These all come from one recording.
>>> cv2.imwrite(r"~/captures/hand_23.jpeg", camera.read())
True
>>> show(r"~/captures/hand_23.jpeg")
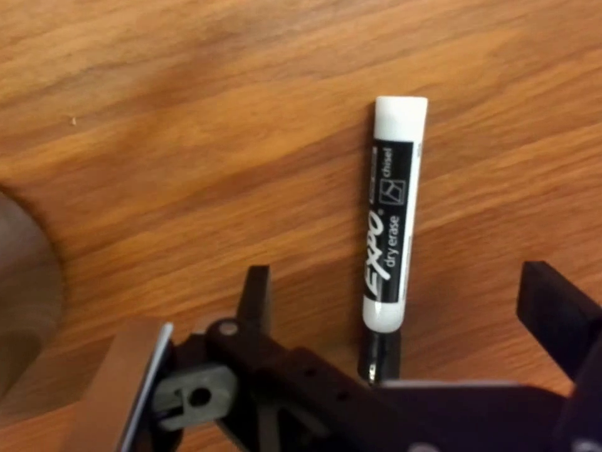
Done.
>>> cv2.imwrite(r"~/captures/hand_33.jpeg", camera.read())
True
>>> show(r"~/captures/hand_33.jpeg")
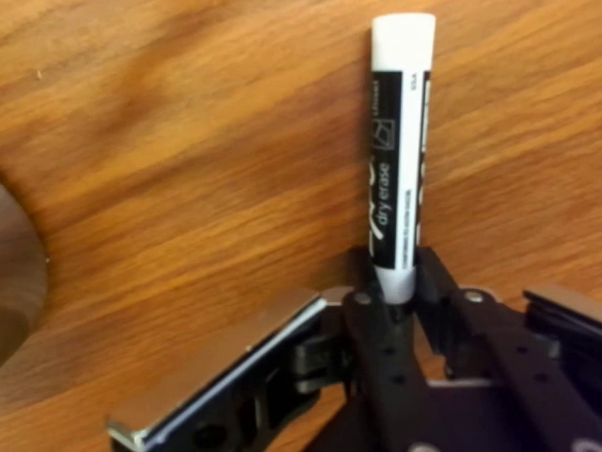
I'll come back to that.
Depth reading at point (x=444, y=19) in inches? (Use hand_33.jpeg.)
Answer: 5.7 inches.
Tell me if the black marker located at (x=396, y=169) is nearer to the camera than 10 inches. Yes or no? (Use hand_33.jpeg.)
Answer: Yes.
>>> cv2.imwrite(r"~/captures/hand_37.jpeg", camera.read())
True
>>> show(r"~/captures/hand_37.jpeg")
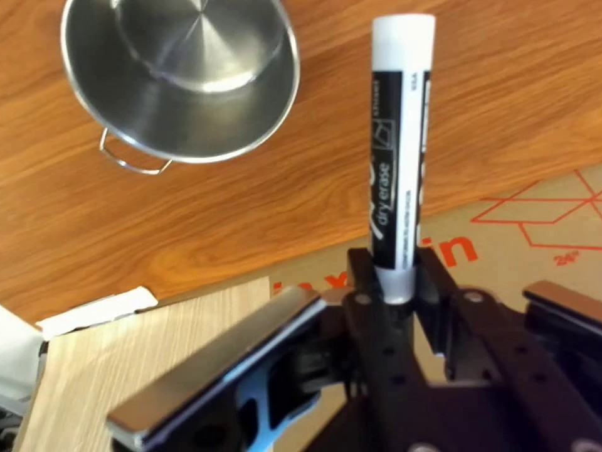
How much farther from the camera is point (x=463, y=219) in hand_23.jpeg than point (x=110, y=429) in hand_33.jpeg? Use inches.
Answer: 4.2 inches.
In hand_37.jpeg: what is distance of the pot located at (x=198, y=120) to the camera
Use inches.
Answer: 9.9 inches.
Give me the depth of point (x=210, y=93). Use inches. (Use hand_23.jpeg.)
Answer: 6.7 inches.
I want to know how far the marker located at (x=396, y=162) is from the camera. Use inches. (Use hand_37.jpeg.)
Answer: 5.4 inches.
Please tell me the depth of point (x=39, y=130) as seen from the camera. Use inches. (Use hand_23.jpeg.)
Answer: 6.7 inches.
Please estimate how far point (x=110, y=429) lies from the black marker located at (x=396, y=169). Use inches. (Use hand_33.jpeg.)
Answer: 3.9 inches.
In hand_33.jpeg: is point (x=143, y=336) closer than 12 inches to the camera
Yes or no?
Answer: Yes.
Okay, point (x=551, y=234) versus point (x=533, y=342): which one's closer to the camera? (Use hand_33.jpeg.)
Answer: Point (x=533, y=342).
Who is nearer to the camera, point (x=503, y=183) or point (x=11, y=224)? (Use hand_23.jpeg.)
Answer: Point (x=11, y=224).
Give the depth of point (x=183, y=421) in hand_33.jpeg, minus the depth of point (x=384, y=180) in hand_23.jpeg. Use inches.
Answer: -3.3 inches.
